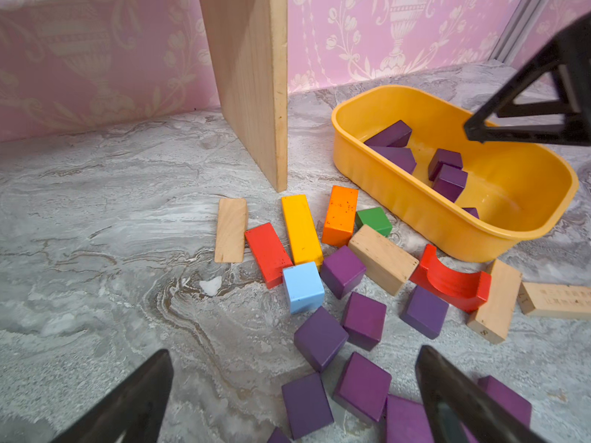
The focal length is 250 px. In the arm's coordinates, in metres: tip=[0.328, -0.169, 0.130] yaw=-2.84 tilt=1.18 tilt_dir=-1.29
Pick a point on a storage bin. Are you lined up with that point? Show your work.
Storage bin: pixel (423, 207)
Spot straight below the gripper: (288, 398)
Error right in the image ≈ 0.131 m
Error up in the image ≈ 0.145 m
Image right, in the arm's axes = (cos(yaw), sin(yaw)) = (cos(-2.84), sin(-2.84)) = (-0.955, -0.297)
Image up, in the arm's axes = (-sin(yaw), cos(yaw)) = (0.297, -0.955)
Move = error right × image right + error up × image up = 0.131 × (-0.955, -0.297) + 0.145 × (0.297, -0.955) = (-0.082, -0.177) m
Target = tip + move = (0.328, -0.169) + (-0.082, -0.177) = (0.246, -0.346) m
Distance to move = √((-0.082)² + (-0.177)²) = 0.195 m
Lined up (within 0.02 m)? 0.195 ≥ 0.02, so no
